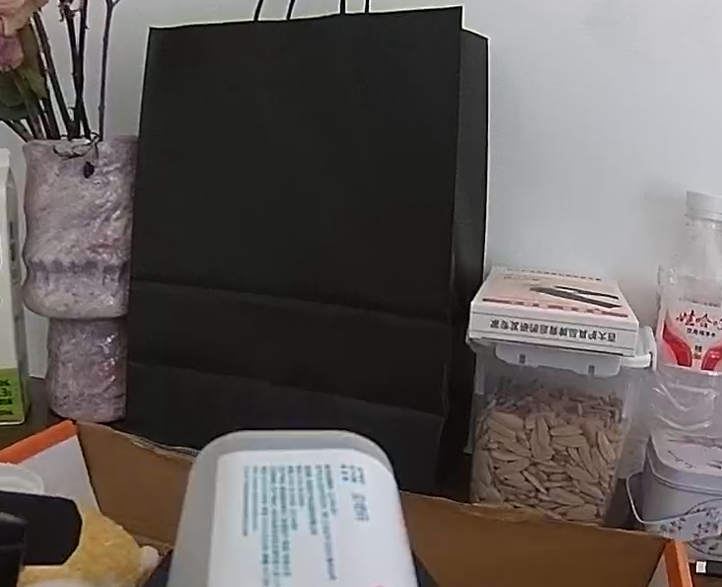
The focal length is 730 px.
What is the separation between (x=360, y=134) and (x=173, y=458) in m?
0.24

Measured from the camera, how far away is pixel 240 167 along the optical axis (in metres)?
0.51

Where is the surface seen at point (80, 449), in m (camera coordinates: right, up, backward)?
(-0.160, -0.087, -0.392)

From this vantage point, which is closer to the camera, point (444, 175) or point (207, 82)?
point (444, 175)

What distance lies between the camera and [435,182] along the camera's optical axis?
456 mm

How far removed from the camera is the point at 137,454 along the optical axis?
379 millimetres

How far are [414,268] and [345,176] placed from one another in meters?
0.08

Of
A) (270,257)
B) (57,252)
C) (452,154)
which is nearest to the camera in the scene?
(452,154)

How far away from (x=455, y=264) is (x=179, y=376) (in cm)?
22.8

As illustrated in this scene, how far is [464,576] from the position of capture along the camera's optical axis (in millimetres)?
327

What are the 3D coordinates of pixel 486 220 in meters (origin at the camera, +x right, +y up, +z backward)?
(0.089, 0.052, -0.515)

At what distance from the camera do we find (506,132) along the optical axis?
21.67 inches

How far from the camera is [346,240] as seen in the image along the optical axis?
1.596 feet

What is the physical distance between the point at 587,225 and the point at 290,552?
492 mm

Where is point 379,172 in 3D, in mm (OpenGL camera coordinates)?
(12, 79, -472)

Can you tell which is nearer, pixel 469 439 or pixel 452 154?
pixel 452 154

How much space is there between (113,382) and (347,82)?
31.2cm

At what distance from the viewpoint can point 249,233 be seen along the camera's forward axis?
51.4 cm

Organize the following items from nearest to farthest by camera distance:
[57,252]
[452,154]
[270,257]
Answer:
[452,154], [270,257], [57,252]

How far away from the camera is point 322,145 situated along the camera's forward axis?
48.8 centimetres

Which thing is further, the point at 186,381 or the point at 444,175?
the point at 186,381

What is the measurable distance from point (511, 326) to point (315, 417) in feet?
0.55

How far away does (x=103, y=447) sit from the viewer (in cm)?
38.7
